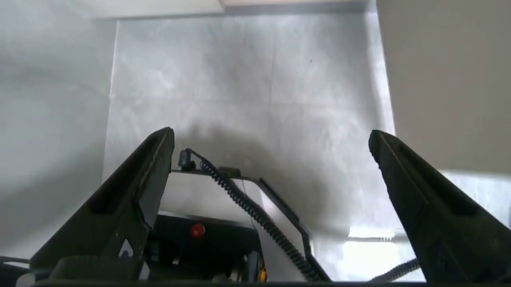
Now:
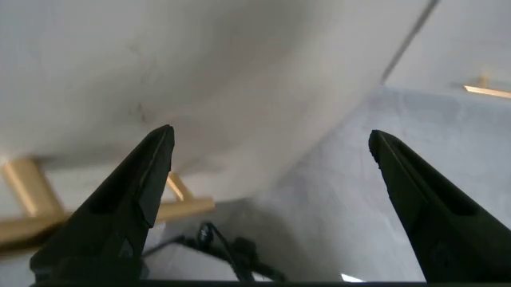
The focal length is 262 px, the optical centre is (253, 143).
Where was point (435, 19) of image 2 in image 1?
out of view
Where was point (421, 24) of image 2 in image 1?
out of view
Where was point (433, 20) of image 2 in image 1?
out of view
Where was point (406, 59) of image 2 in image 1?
out of view
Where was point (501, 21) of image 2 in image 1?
out of view
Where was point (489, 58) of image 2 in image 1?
out of view
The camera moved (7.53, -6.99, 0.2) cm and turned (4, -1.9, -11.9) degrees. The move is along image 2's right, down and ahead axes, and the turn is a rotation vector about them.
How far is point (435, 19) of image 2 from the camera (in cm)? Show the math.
Match in image 1: out of view, so can't triangulate
Depth ≈ 40.1 cm
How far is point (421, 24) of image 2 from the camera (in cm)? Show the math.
Match in image 1: out of view, so can't triangulate
Depth ≈ 41.7 cm
